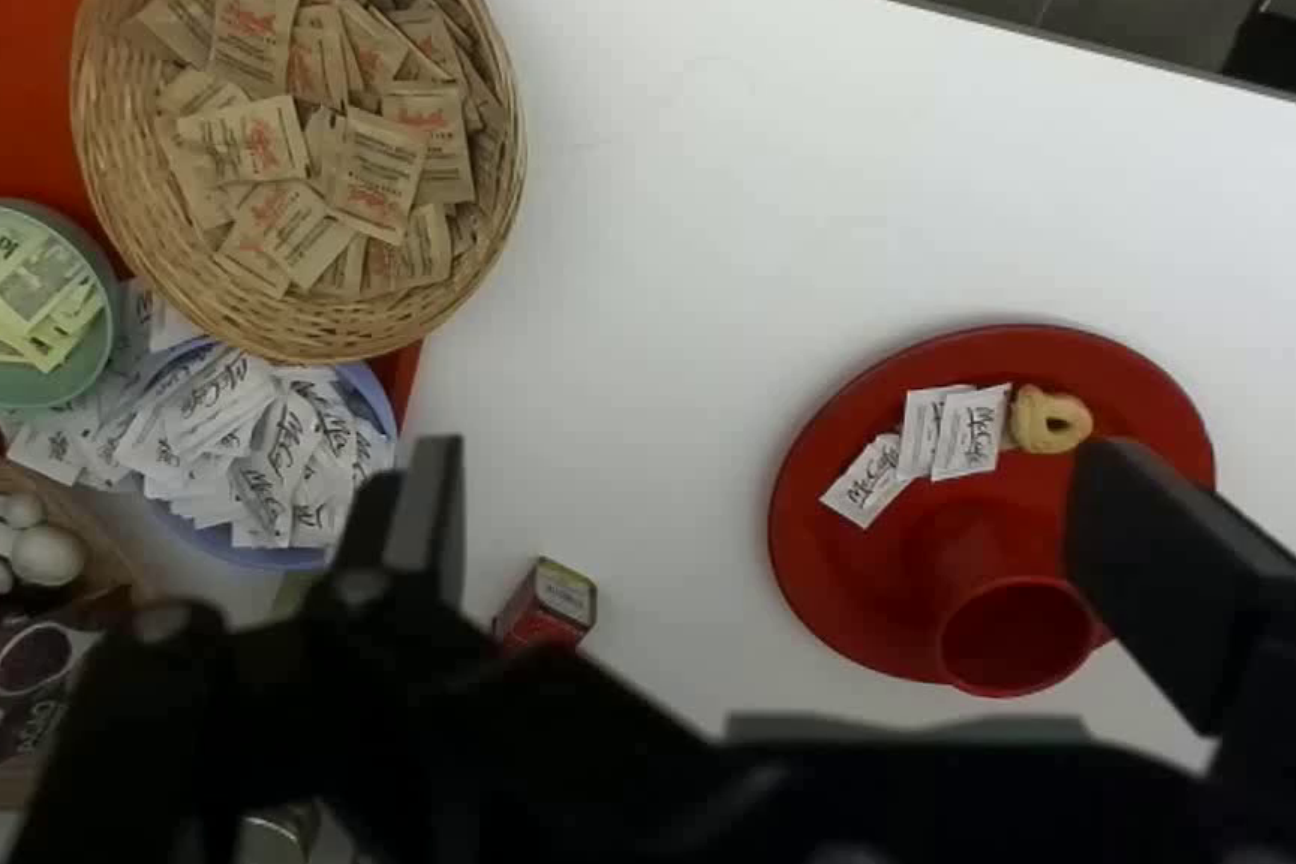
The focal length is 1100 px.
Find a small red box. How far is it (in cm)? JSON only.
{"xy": [547, 601], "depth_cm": 70.6}
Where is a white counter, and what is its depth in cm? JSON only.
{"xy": [671, 196], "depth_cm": 61.8}
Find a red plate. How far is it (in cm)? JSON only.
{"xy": [851, 584], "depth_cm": 71.8}
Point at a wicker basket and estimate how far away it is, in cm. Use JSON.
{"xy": [484, 250], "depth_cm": 57.9}
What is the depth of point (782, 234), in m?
0.623
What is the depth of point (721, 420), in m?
0.676
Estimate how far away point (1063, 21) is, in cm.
137.8
